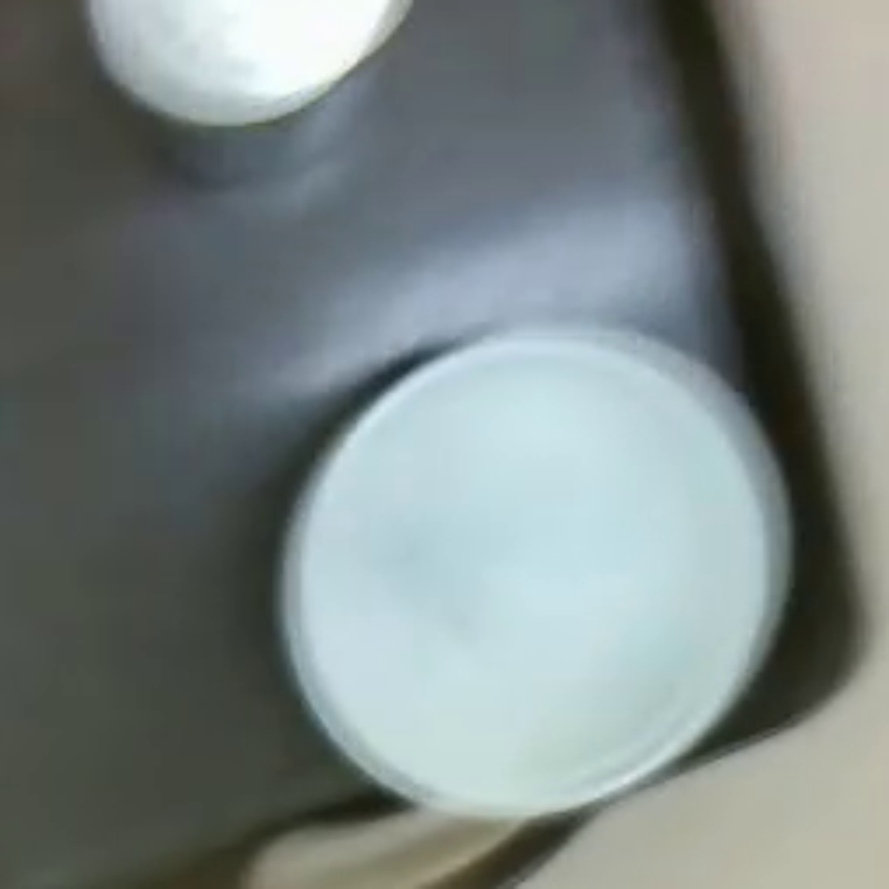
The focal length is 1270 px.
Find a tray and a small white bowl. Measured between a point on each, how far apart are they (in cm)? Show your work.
Tray: pixel (26, 376), depth: about 31.1 cm
Small white bowl: pixel (537, 551), depth: about 35.0 cm
Difference in the image plane: about 14.1 cm
Depth difference = 35.0 - 31.1 = 3.9 cm
Distance = sqrt(difference in the image plane^2 + depth difference^2) = sqrt(14.1^2 + 3.9^2) = 14.6 cm
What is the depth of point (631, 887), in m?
0.401
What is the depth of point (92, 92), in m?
0.299
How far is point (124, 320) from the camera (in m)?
0.316
